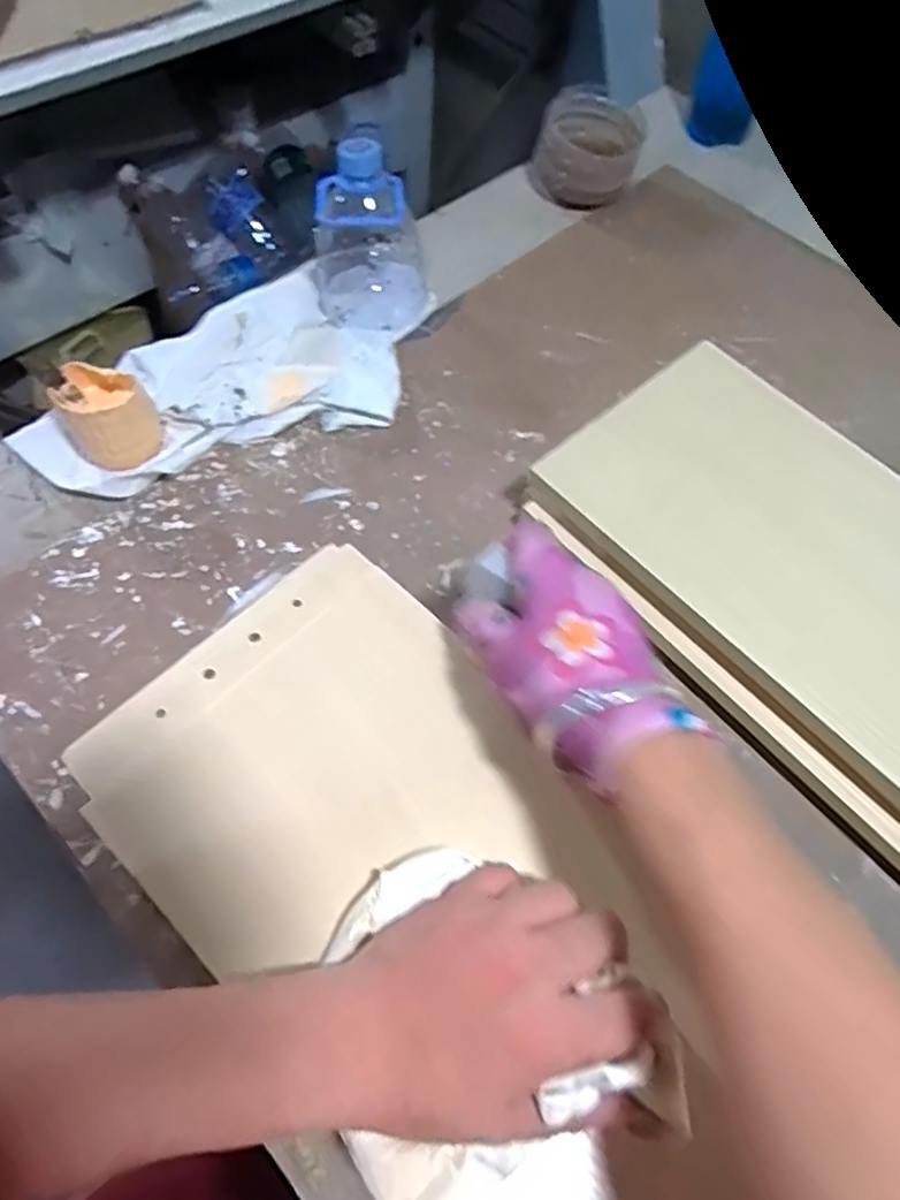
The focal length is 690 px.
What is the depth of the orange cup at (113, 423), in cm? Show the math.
Endpoints: (69, 362), (133, 469)
Real span ≈ 9.0 cm
Span in the image = sqrt((133 - 69)^2 + (469 - 362)^2) = 125 px
Distance from the camera = focal length * real span / span in the image = 690 * 9.0 / 125 = 49.7 cm
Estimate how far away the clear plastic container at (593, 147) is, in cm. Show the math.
Endpoints: (605, 93), (567, 208)
Real span ≈ 12.2 cm
Span in the image = sqrt((605 - 567)^2 + (208 - 93)^2) = 121 px
Distance from the camera = focal length * real span / span in the image = 690 * 12.2 / 121 = 69.6 cm
